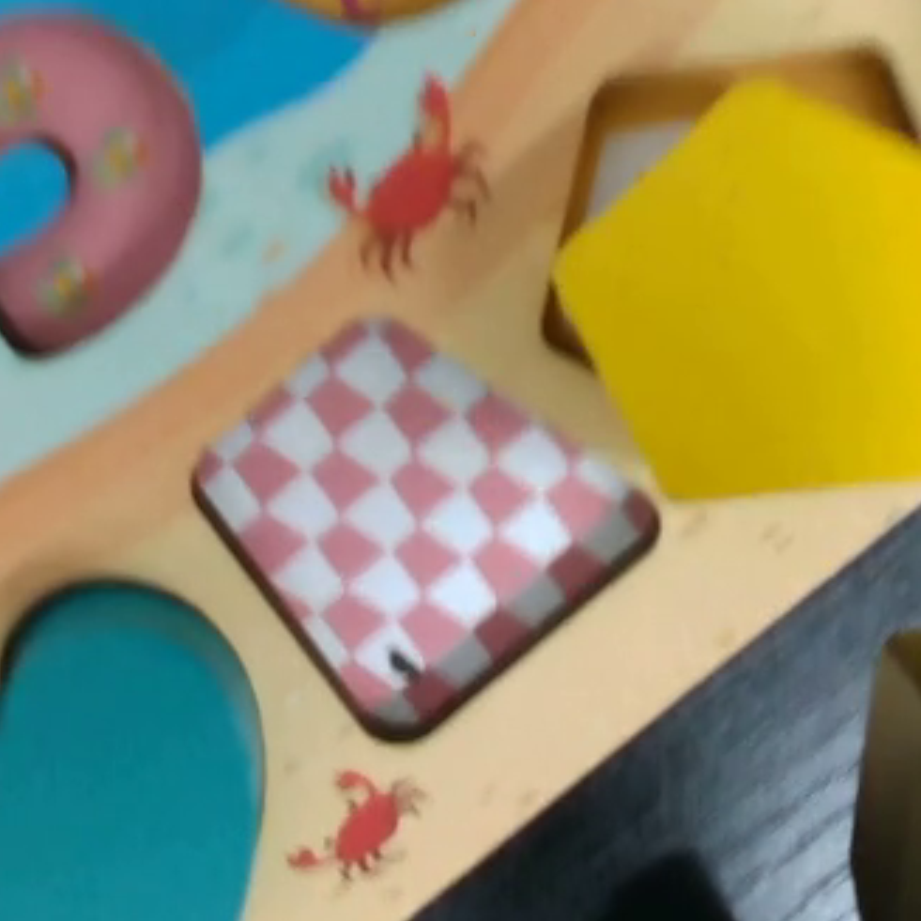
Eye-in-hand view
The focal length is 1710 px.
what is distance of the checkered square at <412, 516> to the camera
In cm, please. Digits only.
14.7

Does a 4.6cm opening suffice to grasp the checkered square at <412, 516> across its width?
Yes

